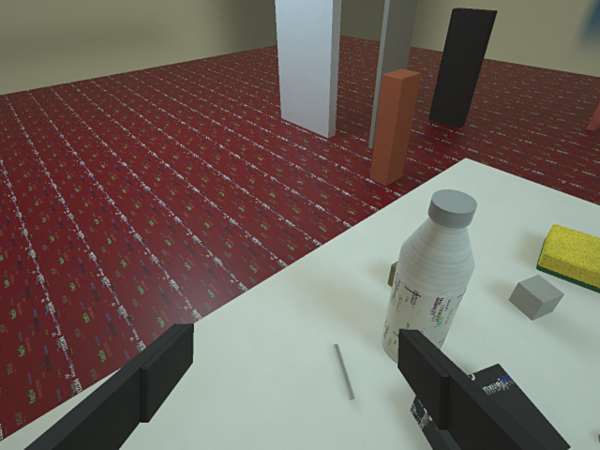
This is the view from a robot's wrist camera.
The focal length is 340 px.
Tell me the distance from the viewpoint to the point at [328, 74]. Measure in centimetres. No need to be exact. 215 cm.
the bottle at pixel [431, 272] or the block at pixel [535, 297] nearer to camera The bottle is closer to the camera.
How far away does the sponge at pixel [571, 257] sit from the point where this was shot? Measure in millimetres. 398 mm from the camera.
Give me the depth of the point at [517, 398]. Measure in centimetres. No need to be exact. Maybe 27 cm.
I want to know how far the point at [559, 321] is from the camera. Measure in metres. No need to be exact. Its depth is about 0.36 m.
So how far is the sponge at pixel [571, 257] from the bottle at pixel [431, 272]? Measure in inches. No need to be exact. approx 11 in
